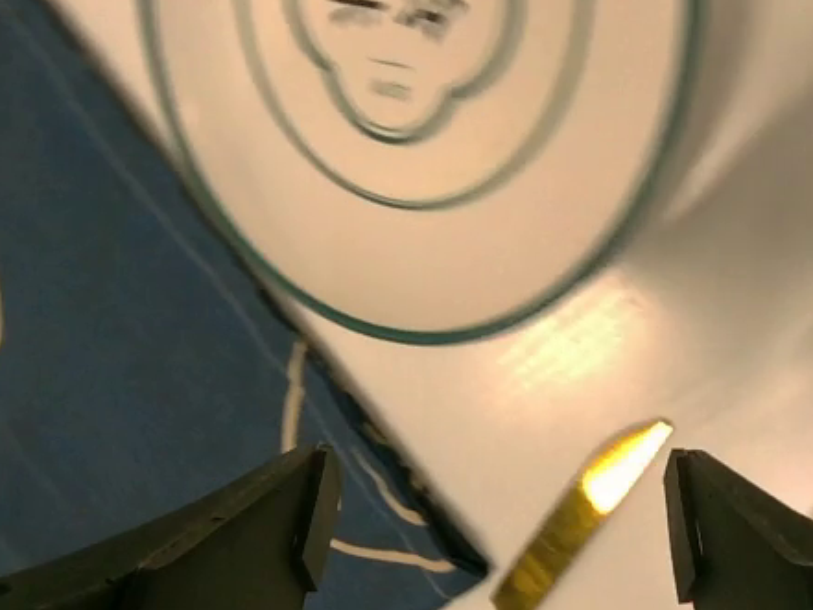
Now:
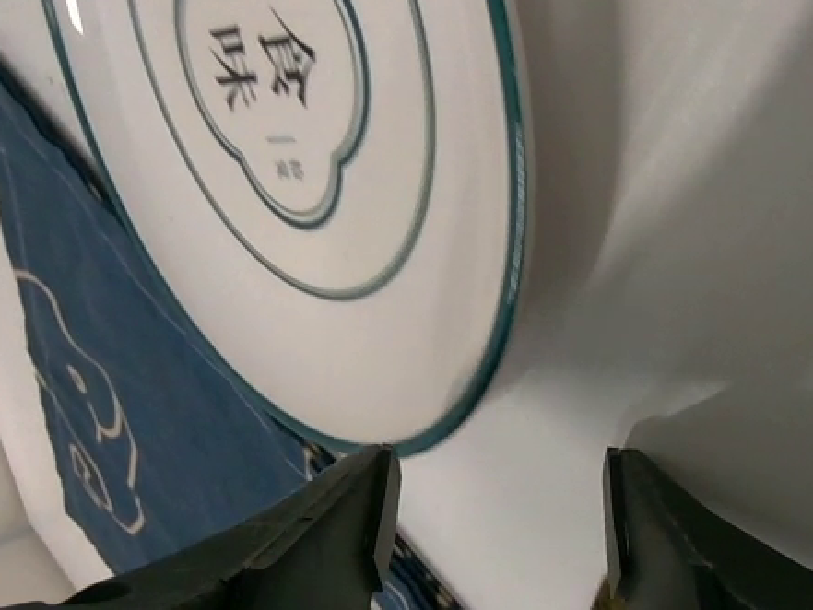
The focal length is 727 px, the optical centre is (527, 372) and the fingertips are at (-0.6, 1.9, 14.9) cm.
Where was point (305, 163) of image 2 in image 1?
[409, 87]
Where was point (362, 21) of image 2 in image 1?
out of view
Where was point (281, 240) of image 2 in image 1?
[349, 146]
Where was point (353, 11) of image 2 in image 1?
out of view
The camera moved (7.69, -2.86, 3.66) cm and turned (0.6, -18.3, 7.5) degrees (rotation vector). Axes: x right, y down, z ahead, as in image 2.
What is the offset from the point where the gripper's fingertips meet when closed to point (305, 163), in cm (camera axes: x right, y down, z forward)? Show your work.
In image 1: (409, 87)
Lens distortion: small
Without the rotation = (409, 87) rotated by (-0.6, 18.3, -7.5) degrees = (607, 101)
Parallax in x = 607 - 305 = 302 px
Pixels from centre = 607 - 527 = 80 px
Depth = (focal length * move right - pixels from centre * move ahead) / parallax = (727 * 7.69 - 80 * 3.66) / 302 = (5590.63 - 292.8) / 302 = 5297.83 / 302 = 17.5 cm
Right of the camera = (x - centre x) * depth / focal length = (305 - 527) * 17.5 / 727 = -5.3 cm
Down from the camera = (y - centre y) * depth / focal length = (163 - 372) * 17.5 / 727 = -5.0 cm
Offset = (right, down, depth) - fingertips = (-5.3, -5.0, 17.5) - (-0.6, 1.9, 14.9) = (-4.7, -6.9, 2.6) cm
Between the fingers? no
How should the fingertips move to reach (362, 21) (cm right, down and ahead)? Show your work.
In image 1: out of view, so can't triangulate
Depth by eye ~ 14.1 cm
Right of the camera = (x - centre x) * depth / focal length = (362 - 527) * 14.1 / 727 = -3.2 cm
Down from the camera = (y - centre y) * depth / focal length = (21 - 372) * 14.1 / 727 = -6.8 cm
Offset = (right, down, depth) - fingertips = (-3.2, -6.8, 14.1) - (-0.6, 1.9, 14.9) = (-2.6, -8.7, -0.8) cm
Between the fingers? no
